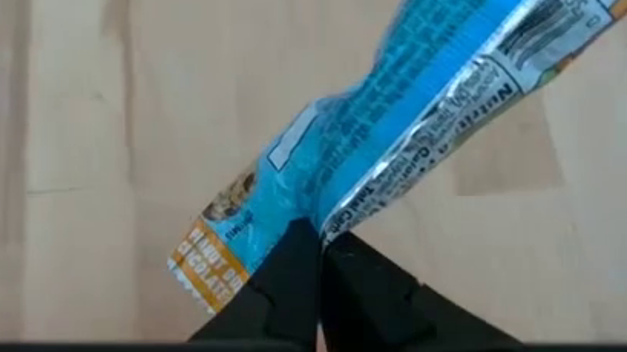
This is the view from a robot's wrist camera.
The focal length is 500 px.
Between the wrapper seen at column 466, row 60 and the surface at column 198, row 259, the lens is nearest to the wrapper seen at column 466, row 60.
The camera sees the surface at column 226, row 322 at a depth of 6.2 cm.
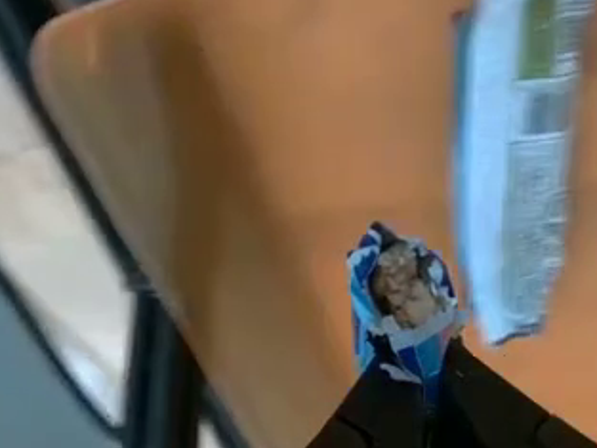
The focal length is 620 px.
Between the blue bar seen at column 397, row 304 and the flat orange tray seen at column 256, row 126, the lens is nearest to the blue bar.
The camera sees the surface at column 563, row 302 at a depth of 26.9 cm.
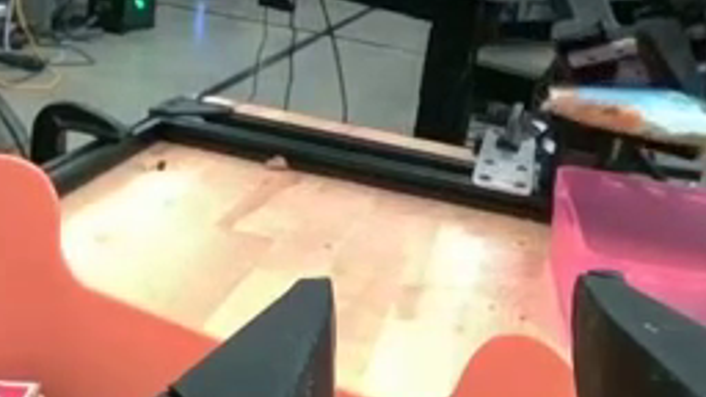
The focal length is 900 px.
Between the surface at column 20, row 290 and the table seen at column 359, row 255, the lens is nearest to the surface at column 20, row 290.
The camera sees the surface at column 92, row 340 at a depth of 37.8 cm.
